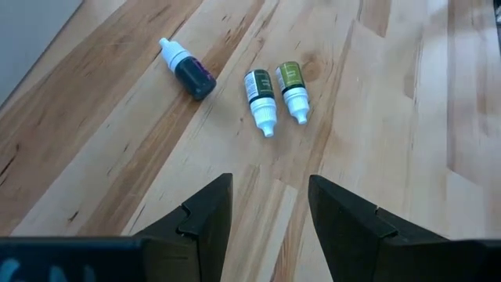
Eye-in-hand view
Query: I'm trying to aim at the bottle at (197, 79) — tell me the sideways and up/down shift. [cm] Count right and down as positive.
Result: -4.8, -3.7
Query: Depth of the bottle at (197, 79) from the viewer? [cm]
Result: 17.1
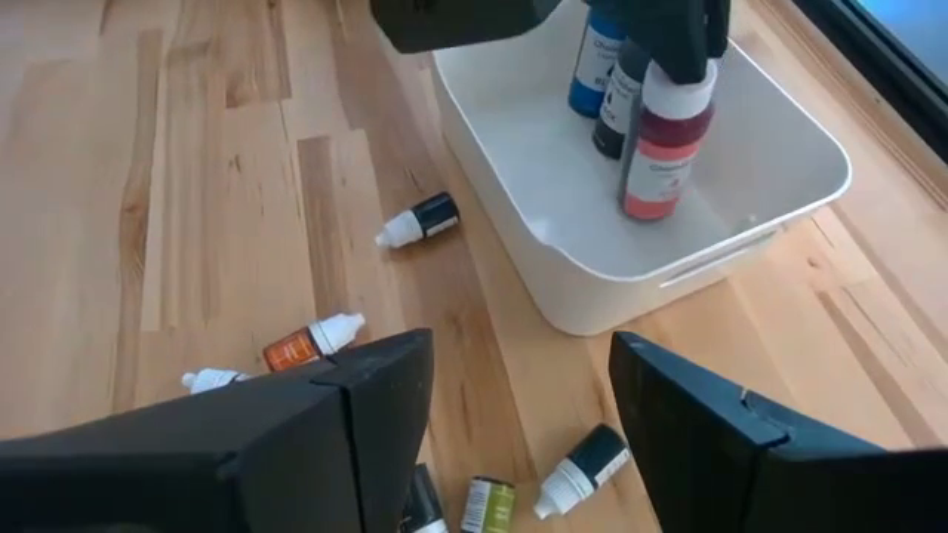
Query: I'm trying to aim at the white cap at (673, 101) — tell me the sideways and up/down shift. [cm] Count right and down as positive.
Result: 6.8, -5.1
Query: Depth of the white cap at (673, 101) from the viewer? [cm]
Result: 19.9
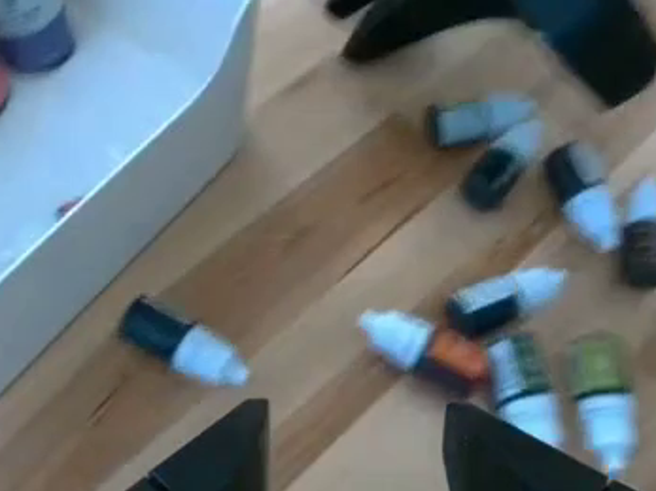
Query: Depth of the white cap at (401, 331) from the viewer? [cm]
Result: 22.6
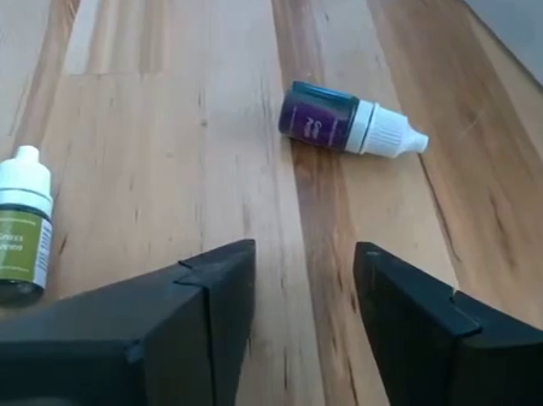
Query: Depth of the bottle at (9, 247) from the viewer? [cm]
Result: 10.4
